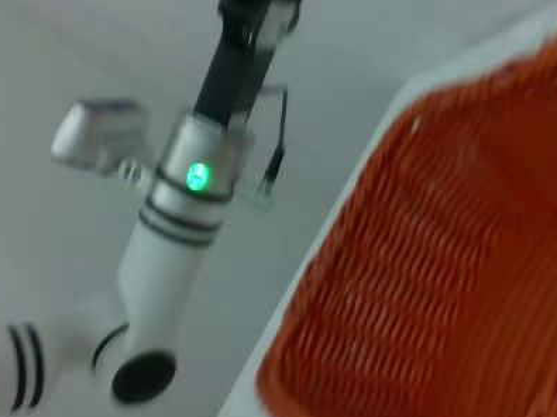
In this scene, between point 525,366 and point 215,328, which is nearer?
point 525,366

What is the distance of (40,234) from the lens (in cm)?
136.9

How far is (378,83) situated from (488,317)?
1.912ft

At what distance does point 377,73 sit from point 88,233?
23.59 inches

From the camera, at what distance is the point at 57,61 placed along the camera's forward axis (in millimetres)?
1431

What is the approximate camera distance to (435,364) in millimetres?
526

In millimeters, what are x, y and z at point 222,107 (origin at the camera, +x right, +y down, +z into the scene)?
(-37, -67, 570)

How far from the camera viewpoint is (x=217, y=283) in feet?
4.572

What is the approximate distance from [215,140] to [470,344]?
21.3 cm

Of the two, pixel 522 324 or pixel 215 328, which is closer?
pixel 522 324

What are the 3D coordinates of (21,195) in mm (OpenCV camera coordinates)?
(-400, -21, 1371)

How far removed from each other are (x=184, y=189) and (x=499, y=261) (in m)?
0.213

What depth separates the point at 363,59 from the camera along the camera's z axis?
39.58 inches

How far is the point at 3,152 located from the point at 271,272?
1.523 ft

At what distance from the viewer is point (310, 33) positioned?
1.010m

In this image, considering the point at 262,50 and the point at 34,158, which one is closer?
the point at 262,50

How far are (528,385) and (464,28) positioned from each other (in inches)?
18.20

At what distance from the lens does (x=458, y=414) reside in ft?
1.580

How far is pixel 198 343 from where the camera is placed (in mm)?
1364

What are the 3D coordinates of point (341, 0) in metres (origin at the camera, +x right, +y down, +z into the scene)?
(0.067, -0.219, 0.892)

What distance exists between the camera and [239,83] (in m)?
0.564
